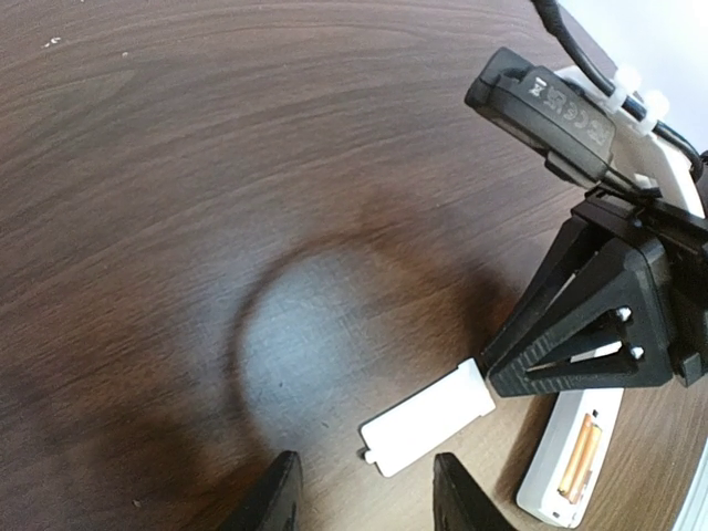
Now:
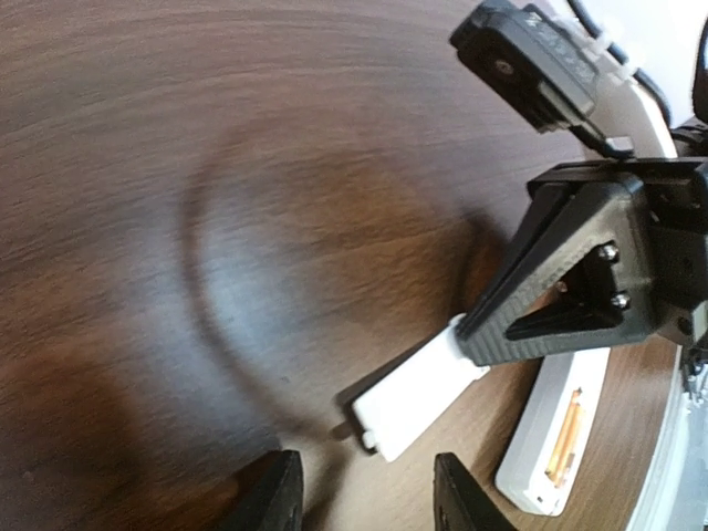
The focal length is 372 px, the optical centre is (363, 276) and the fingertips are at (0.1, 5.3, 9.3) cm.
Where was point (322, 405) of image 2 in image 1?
[353, 440]
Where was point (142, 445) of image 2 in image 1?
[219, 479]
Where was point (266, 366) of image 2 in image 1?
[309, 417]
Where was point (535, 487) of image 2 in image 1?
[549, 504]
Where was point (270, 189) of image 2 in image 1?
[302, 278]
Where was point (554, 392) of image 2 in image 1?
[567, 417]
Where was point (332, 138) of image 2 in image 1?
[350, 222]
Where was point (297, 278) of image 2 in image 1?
[330, 347]
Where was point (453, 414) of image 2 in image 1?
[470, 441]
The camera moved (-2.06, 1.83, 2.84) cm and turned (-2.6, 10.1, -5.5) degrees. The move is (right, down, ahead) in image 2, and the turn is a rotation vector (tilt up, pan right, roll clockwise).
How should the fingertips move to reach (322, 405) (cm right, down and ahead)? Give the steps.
Match in image 1: (353, 440)
Lens distortion: small
With the camera's turn undone = (353, 440) rotated by (2.6, -10.1, 5.5) degrees = (272, 419)
Disparity in x = 272 - 322 = -50 px
Pixels from centre = 272 - 363 = -91 px
Depth = (focal length * move right - pixels from centre * move ahead) / disparity = (372 * (-2.06) - (-91) * 2.84) / (-50) = (-766.32 - (-258.44)) / (-50) = -507.88 / (-50) = 10.2 cm
Right of the camera ~ -1.2 cm
Down from the camera ~ 3.7 cm
From the fingertips = (right, down, depth) - fingertips = (-1.2, 3.7, 10.2) - (0.1, 5.3, 9.3) = (-1.3, -1.6, 0.9) cm
Between the fingers? maybe
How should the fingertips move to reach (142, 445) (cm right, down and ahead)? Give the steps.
Match in image 1: (219, 479)
Lens distortion: too large to triangulate
Estimated depth ~ 7.7 cm
Right of the camera ~ -5.6 cm
Down from the camera ~ 4.3 cm
From the fingertips = (right, down, depth) - fingertips = (-5.6, 4.3, 7.7) - (0.1, 5.3, 9.3) = (-5.7, -1.0, -1.6) cm
Between the fingers? no
